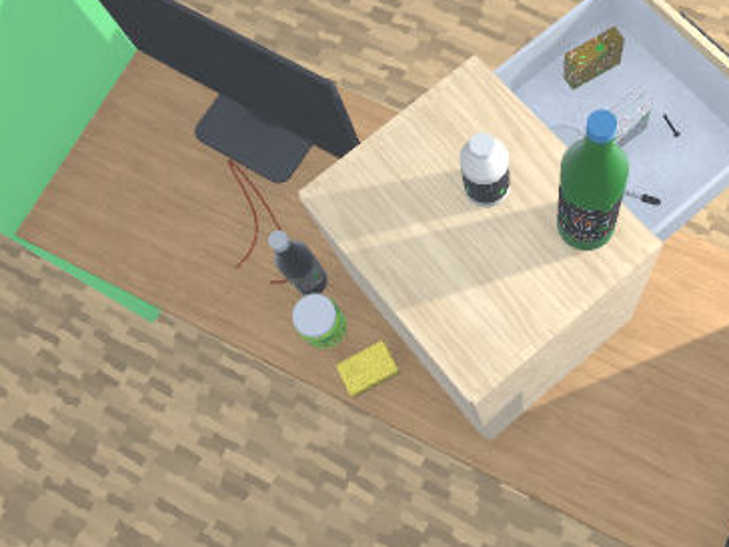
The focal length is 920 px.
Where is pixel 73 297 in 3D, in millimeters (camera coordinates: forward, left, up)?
(2496, 759, -60)

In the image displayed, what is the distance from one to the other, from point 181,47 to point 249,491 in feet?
3.75

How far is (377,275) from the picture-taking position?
3.970 ft

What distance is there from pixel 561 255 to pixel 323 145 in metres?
0.58

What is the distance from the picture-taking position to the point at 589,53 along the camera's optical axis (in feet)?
4.29

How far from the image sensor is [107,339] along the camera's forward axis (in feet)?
8.02

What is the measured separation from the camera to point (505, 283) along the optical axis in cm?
117.7

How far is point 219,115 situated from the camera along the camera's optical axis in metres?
1.78

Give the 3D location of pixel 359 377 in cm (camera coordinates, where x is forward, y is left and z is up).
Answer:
(156.3, 0.7, -17.4)

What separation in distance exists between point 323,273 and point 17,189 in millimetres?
594

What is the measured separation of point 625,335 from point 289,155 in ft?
2.28

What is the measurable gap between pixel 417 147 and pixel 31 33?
75.5cm

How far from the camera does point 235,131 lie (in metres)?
1.76

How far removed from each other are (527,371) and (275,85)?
23.82 inches

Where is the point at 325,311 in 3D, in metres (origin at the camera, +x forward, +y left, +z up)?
(1.539, 0.063, -0.062)

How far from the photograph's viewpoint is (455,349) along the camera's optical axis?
3.820ft

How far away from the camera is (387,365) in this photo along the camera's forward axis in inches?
61.42

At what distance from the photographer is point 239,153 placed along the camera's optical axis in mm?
1746
